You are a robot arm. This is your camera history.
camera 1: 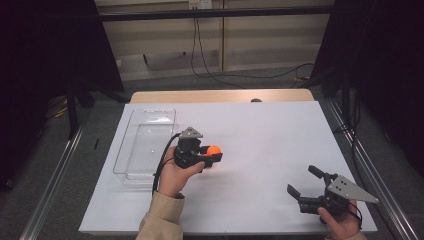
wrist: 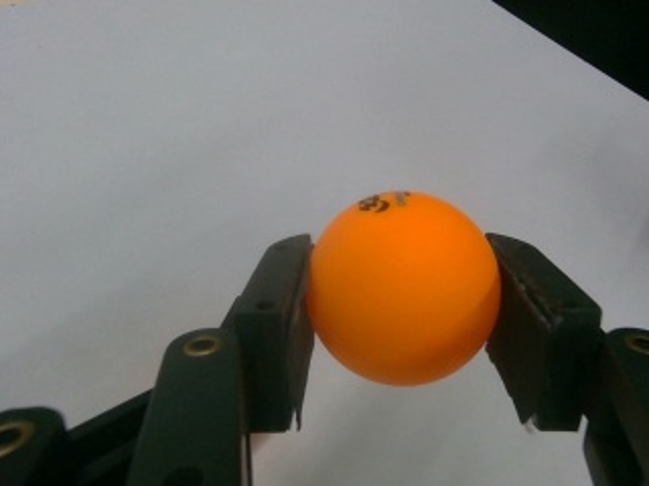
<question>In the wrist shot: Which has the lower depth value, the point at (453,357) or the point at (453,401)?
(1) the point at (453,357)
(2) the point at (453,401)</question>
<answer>1</answer>
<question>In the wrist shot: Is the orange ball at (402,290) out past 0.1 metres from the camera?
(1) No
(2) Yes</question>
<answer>1</answer>
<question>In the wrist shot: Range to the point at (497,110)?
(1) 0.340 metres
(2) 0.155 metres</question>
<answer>1</answer>
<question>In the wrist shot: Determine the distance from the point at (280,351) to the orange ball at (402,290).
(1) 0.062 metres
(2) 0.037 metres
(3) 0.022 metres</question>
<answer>3</answer>
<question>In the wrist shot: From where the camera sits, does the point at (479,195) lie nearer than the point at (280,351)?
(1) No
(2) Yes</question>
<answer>1</answer>
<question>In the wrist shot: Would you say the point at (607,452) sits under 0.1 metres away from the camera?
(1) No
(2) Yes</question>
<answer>2</answer>
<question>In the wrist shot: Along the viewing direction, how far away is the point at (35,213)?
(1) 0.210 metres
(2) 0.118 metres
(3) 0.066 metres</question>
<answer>1</answer>
